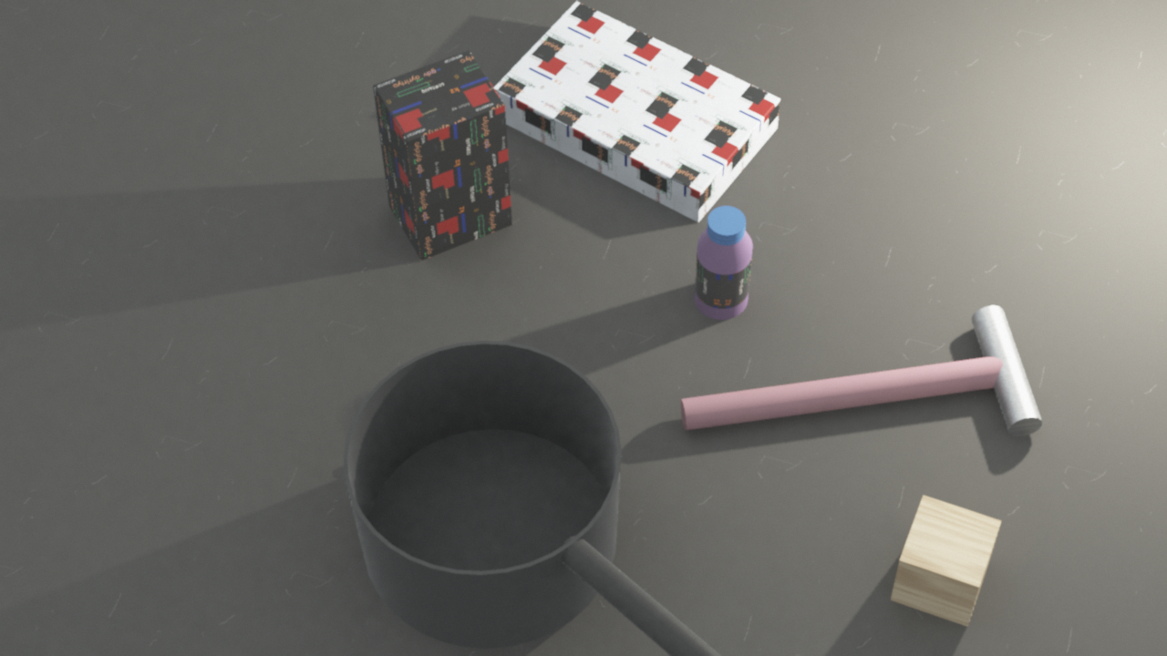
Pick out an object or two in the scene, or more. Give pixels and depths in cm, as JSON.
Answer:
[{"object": "cube", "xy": [944, 560], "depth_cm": 148.4}, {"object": "box", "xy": [444, 154], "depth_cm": 163.8}]

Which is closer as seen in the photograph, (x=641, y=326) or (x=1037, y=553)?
(x=1037, y=553)

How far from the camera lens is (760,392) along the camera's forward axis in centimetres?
161.5

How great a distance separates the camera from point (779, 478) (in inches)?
62.87

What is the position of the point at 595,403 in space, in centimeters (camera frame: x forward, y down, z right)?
(151.7, 5.6, 0.9)

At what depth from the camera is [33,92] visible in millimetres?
1847

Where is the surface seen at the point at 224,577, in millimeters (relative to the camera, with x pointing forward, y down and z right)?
(1550, 188, -271)

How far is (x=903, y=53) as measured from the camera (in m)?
1.865

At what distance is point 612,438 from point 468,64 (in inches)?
13.74

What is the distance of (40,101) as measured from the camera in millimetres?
1840

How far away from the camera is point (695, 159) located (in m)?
1.739

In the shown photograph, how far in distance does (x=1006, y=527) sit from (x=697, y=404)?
25.5 centimetres

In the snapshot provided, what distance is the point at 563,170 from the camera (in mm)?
1786

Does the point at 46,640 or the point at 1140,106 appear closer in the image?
the point at 46,640

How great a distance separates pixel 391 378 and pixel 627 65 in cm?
43.2

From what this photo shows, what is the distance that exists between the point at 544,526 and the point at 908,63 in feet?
1.915

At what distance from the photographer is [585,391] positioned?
1.523 metres

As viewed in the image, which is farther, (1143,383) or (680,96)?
(680,96)
